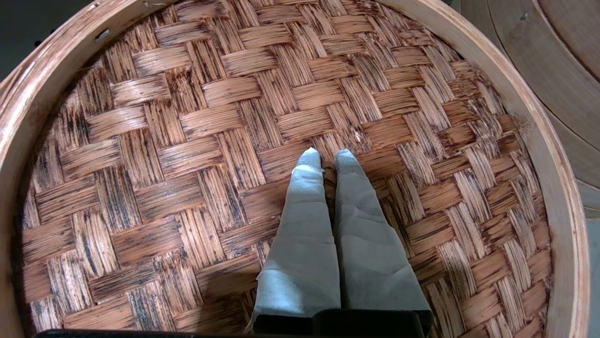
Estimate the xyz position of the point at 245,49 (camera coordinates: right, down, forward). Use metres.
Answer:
(-0.027, -0.061, 0.149)

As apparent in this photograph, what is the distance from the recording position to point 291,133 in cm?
14.1

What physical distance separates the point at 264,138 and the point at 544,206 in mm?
143

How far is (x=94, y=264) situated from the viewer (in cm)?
11.7

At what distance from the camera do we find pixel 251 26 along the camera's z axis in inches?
6.05

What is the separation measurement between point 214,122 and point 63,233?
0.243ft

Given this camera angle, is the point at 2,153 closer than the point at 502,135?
Yes

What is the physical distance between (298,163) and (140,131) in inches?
2.76

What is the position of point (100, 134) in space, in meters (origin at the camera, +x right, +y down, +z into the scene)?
(-0.085, -0.016, 0.129)

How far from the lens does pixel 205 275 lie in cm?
12.1

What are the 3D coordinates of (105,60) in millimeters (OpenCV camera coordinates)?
(-89, -51, 137)

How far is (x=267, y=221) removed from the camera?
129 mm

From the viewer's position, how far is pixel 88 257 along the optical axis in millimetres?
117

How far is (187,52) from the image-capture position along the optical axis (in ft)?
0.470

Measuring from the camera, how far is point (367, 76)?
15.6 centimetres

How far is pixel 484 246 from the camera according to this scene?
0.143 metres

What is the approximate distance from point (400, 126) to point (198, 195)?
0.333 feet

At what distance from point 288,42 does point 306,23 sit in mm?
18

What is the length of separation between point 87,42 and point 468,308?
0.206 meters
